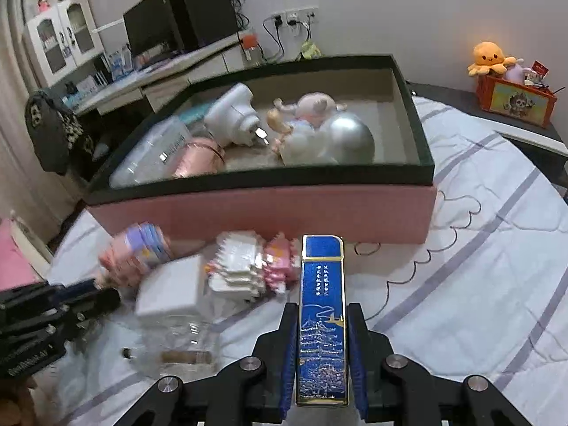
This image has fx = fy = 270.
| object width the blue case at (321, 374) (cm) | 1.8 |
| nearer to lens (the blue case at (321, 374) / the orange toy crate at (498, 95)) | blue case |
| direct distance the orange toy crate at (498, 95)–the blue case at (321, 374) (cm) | 115.7 |
